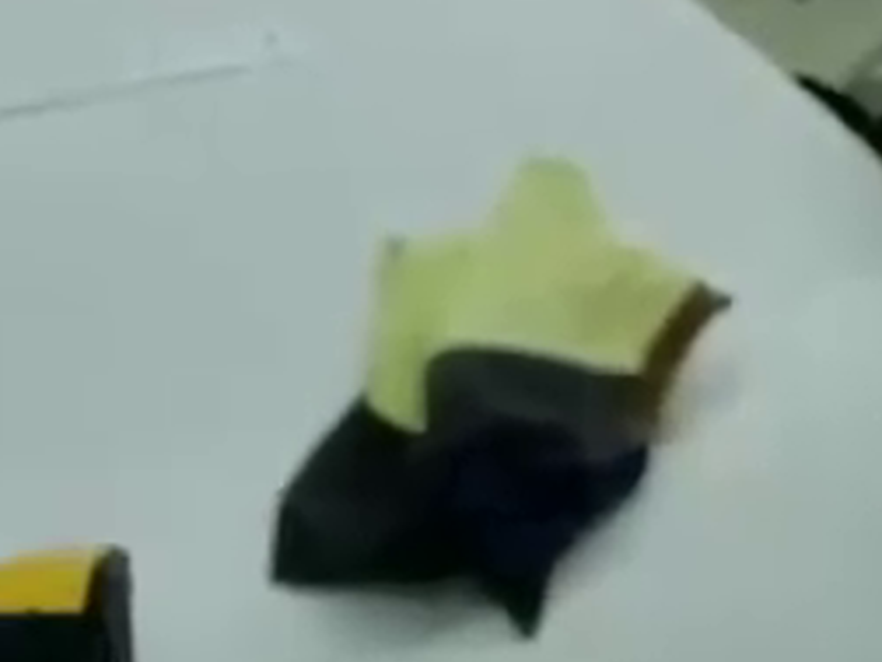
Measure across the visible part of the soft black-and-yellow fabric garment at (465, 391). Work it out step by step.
Real size ≈ 14.7 cm
Endpoints: (368, 344), (638, 476)
Apparent size = sqrt((638 - 368)^2 + (476 - 344)^2) = 301 px
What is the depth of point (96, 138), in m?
0.42
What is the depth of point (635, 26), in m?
0.71
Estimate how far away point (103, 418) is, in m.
0.30
